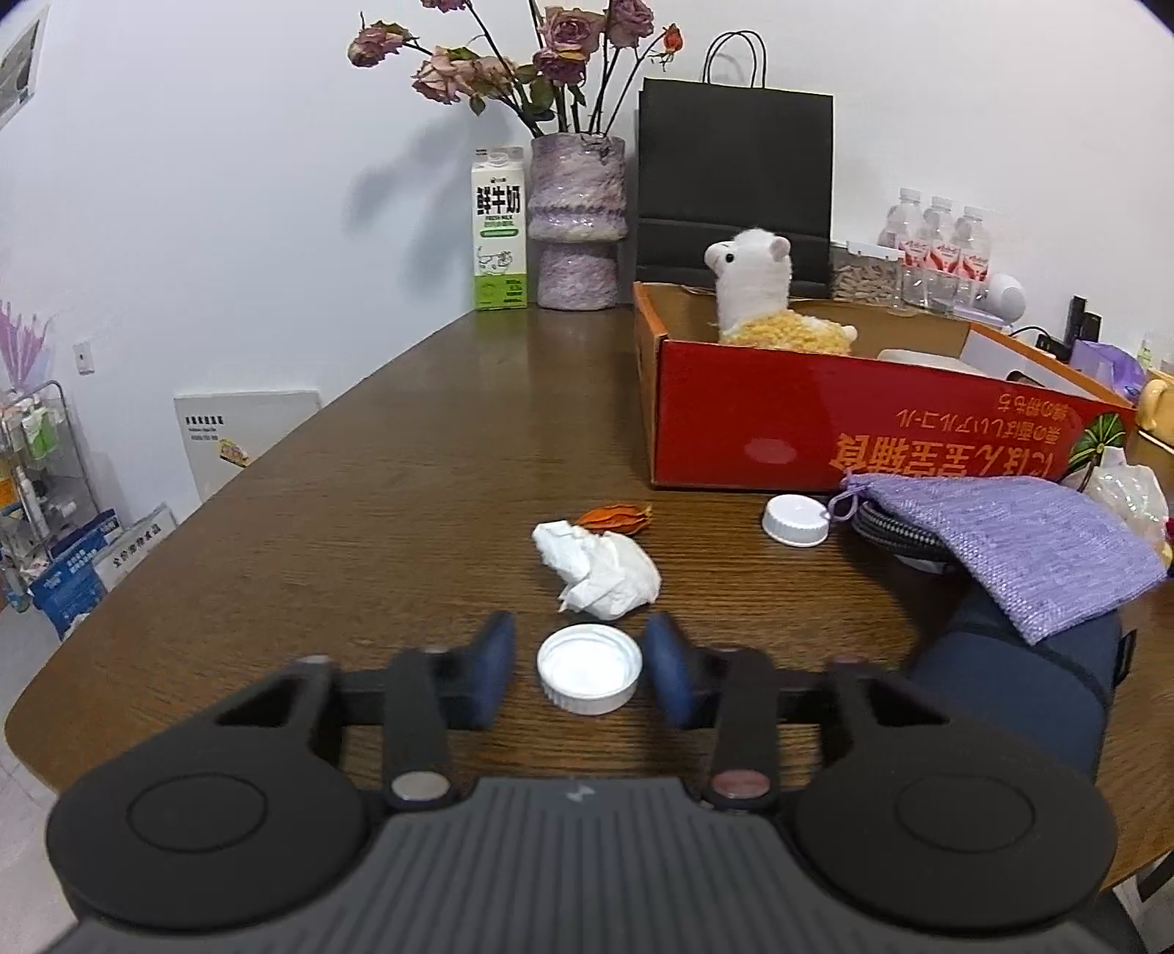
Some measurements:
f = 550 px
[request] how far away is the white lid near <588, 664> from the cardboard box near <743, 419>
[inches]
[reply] 5.4 inches
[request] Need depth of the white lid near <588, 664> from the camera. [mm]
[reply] 153 millimetres
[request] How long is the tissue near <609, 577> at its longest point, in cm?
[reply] 4.1 centimetres
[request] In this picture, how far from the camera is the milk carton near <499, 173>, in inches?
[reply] 25.3 inches
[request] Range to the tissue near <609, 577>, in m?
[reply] 0.173 metres
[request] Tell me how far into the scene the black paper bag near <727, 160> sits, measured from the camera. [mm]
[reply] 591 millimetres
